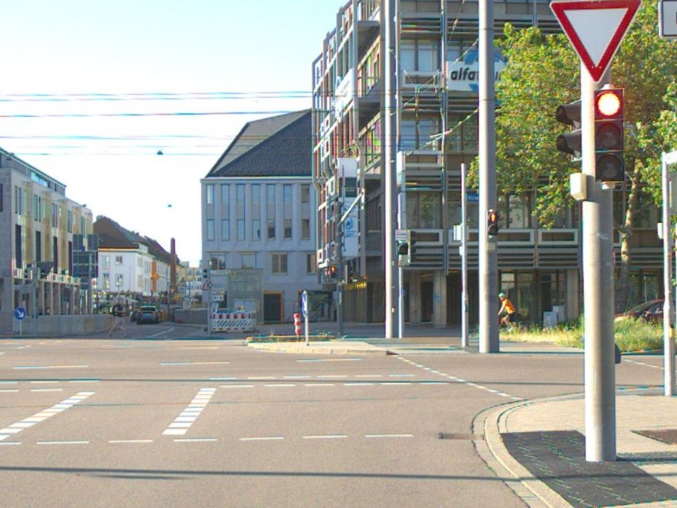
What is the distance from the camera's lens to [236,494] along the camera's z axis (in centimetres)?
932

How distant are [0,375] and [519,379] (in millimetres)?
9814

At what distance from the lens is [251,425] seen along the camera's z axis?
47.1 ft

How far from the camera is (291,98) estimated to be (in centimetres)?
3459

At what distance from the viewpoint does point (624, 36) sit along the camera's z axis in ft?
37.0

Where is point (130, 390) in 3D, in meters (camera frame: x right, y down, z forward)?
(-3.32, 2.08, 19.47)

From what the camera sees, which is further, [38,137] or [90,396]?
[38,137]

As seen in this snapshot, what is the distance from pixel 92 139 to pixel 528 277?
152 ft

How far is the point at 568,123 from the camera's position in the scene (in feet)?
198

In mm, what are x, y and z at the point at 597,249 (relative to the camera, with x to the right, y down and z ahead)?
(14186, -254, 67052)

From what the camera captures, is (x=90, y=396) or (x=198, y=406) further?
(x=90, y=396)

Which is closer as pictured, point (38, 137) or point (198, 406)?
point (198, 406)

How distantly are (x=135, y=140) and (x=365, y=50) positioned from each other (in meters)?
40.2

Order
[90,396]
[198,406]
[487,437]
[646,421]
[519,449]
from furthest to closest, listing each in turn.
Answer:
1. [90,396]
2. [198,406]
3. [646,421]
4. [487,437]
5. [519,449]

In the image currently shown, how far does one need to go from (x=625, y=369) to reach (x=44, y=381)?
1126 centimetres

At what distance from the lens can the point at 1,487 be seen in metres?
9.64

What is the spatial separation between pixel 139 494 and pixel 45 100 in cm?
2588

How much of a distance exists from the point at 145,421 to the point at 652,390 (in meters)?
8.87

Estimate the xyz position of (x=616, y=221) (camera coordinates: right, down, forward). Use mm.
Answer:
(15540, -1737, 68339)

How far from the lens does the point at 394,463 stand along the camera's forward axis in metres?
11.1

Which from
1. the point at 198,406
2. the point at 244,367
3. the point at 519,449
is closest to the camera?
the point at 519,449

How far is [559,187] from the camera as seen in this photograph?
6159 centimetres

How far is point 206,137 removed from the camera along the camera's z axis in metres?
34.3
